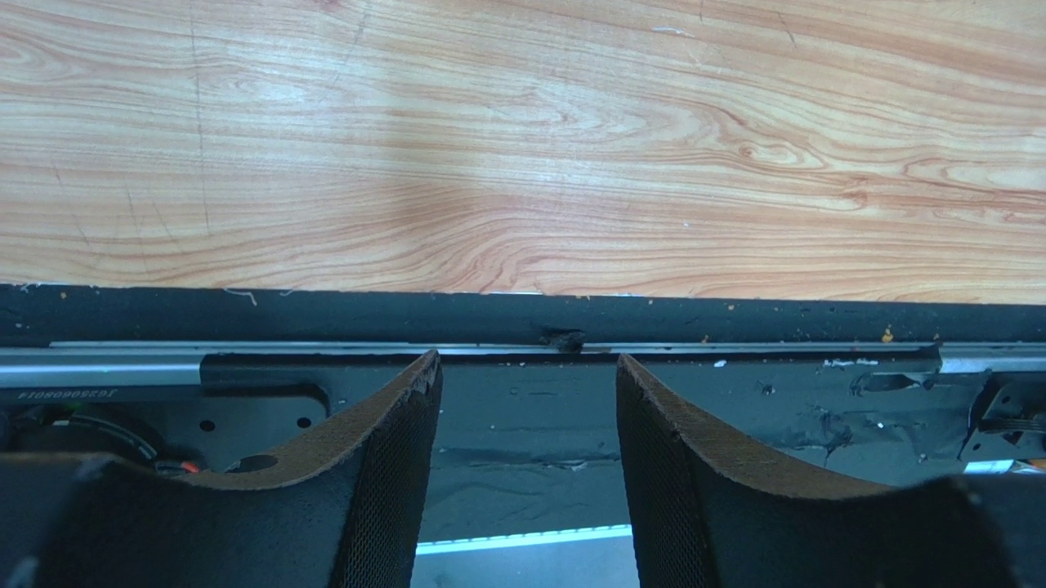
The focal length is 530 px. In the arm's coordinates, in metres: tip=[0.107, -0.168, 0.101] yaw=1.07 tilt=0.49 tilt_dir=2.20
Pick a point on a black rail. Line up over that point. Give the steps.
Black rail: pixel (529, 318)
Where the gripper would land: (480, 252)
Error right in the image ≈ 0.026 m
Error up in the image ≈ -0.043 m
Image right, in the arm's axes = (cos(yaw), sin(yaw)) = (cos(1.07), sin(1.07)) = (0.480, 0.877)
Image up, in the arm's axes = (-sin(yaw), cos(yaw)) = (-0.877, 0.480)
Move = error right · image right + error up · image up = 0.026 · (0.480, 0.877) + (-0.043) · (-0.877, 0.480) = (0.050, 0.002) m
Goal = tip + move = (0.107, -0.168) + (0.050, 0.002) = (0.157, -0.166) m
Length of the move = √(0.050² + 0.002²) = 0.050 m
Lined up before moving (within 0.02 m)? 0.050 ≥ 0.02, so no
